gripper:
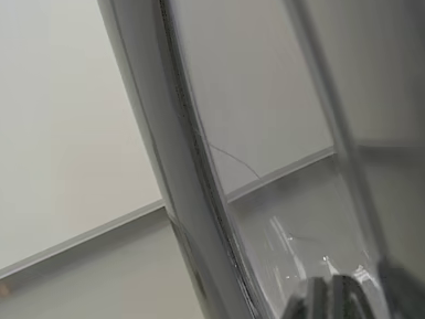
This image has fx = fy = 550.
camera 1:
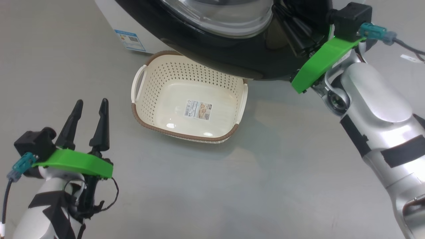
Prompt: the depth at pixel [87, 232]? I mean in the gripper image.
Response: The depth is 127.5 cm.

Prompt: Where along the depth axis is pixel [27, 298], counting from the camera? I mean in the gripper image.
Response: Pixel [27, 298] sits about 114.4 cm away.

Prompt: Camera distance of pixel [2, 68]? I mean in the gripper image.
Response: About 113.0 cm from the camera.

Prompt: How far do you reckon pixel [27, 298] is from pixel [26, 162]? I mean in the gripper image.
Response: Somewhere around 27.0 cm.

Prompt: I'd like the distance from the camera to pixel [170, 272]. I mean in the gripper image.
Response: About 110.1 cm from the camera.

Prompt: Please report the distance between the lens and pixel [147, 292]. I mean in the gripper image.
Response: Roughly 105.9 cm.

